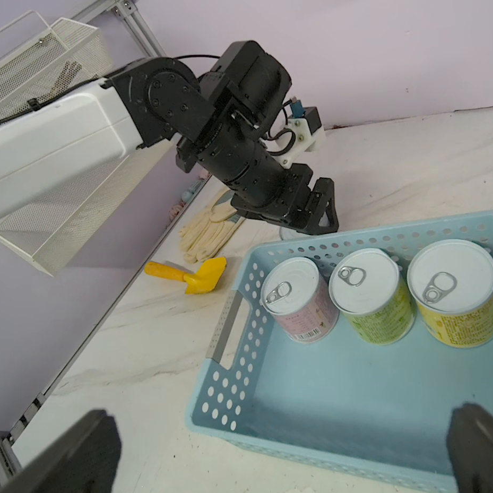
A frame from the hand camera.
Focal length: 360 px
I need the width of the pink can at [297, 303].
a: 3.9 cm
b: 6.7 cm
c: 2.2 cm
b
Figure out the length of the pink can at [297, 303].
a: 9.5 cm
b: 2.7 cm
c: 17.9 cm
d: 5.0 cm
a
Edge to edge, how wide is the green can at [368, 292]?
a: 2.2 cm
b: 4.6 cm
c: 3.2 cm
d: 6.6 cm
d
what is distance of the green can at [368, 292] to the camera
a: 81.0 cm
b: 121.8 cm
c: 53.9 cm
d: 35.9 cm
d
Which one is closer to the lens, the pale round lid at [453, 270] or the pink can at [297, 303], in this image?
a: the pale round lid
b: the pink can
a
